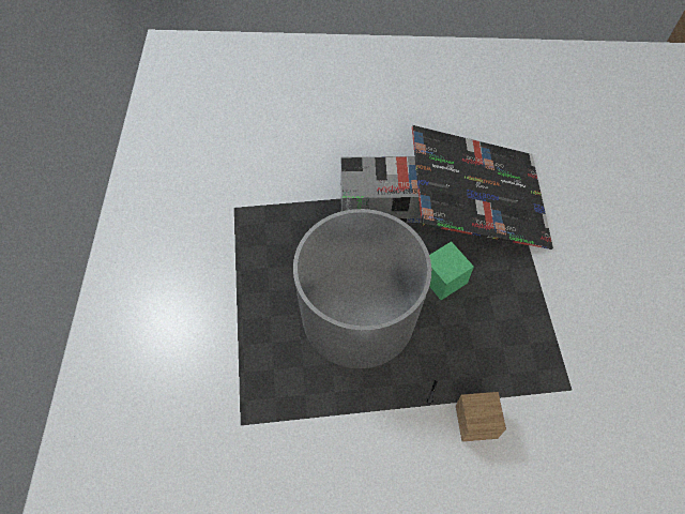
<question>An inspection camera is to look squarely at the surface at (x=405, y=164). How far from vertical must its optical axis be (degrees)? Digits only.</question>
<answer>0</answer>
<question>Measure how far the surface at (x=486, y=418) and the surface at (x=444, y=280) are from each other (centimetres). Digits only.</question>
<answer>16</answer>
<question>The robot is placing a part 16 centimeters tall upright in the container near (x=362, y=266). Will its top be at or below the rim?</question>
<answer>no</answer>
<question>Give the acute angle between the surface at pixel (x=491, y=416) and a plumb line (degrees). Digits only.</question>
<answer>90</answer>
